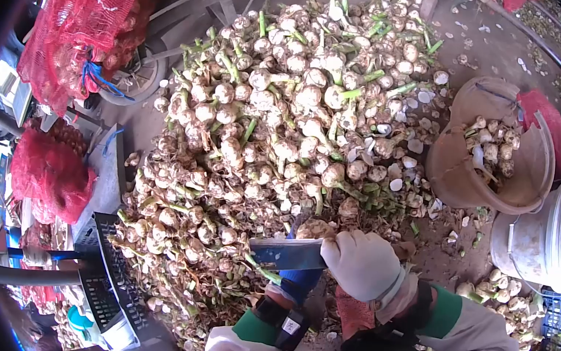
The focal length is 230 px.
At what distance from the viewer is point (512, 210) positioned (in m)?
0.22

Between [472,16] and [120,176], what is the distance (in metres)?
1.81

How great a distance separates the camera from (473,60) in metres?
0.58

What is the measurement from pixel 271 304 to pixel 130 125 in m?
1.00

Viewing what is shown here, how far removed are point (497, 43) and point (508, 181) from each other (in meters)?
0.88

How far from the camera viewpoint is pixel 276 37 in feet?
1.89

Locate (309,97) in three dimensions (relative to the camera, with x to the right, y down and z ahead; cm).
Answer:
(6.4, -18.5, 51.1)

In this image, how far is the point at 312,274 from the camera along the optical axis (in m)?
0.32

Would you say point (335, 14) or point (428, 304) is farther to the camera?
point (335, 14)

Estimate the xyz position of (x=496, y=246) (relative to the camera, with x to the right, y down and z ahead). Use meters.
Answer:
(0.598, 0.207, 0.394)

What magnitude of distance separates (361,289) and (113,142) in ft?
3.30

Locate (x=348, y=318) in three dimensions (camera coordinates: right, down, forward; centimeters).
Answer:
(15.2, 35.1, 45.5)

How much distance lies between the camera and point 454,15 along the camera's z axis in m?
0.65

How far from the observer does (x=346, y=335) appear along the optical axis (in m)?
0.44

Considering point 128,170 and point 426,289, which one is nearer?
point 426,289

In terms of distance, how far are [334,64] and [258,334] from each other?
579 millimetres

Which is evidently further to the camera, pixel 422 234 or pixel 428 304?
pixel 422 234

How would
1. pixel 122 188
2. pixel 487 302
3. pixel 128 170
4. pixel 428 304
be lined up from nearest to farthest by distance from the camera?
pixel 428 304, pixel 487 302, pixel 122 188, pixel 128 170

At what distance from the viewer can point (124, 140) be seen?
86.1cm

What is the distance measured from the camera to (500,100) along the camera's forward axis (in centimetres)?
29.8

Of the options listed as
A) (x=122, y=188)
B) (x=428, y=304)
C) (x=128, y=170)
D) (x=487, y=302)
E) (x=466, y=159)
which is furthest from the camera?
(x=128, y=170)

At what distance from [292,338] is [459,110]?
1.491 feet

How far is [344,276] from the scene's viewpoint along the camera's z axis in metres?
0.26
